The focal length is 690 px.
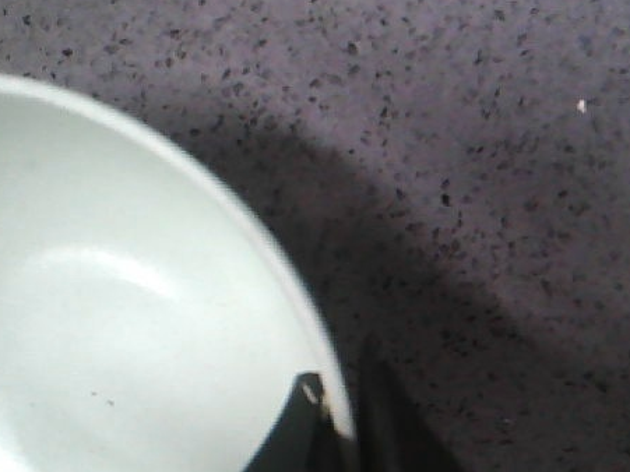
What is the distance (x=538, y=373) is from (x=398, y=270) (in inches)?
1.64

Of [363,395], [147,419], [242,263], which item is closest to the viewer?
[363,395]

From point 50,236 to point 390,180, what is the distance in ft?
0.262

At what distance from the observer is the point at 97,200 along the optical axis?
0.468 ft

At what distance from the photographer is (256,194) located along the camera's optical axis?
0.573ft

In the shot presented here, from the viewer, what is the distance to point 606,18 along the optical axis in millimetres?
168

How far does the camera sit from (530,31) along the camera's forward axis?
6.67 inches

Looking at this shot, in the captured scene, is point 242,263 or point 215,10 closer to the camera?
point 242,263

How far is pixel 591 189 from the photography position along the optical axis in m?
0.166

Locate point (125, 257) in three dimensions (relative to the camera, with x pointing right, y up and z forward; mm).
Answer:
(-42, -5, 153)

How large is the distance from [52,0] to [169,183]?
8.3cm

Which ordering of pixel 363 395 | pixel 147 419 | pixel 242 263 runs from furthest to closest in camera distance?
pixel 147 419, pixel 242 263, pixel 363 395

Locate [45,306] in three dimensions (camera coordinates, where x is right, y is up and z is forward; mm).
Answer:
(-61, -16, 159)

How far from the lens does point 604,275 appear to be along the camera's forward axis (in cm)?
16.5

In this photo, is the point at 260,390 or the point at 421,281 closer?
the point at 260,390

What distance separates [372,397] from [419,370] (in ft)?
0.233

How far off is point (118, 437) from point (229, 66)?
0.310 feet

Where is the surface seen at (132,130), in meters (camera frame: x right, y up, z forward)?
(-0.029, 0.017, 0.111)

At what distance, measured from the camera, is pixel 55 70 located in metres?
0.182

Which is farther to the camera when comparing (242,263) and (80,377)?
(80,377)

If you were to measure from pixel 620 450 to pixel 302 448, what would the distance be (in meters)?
0.109

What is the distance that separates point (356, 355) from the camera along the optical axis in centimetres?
17.0

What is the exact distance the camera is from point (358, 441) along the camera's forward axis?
0.101 metres
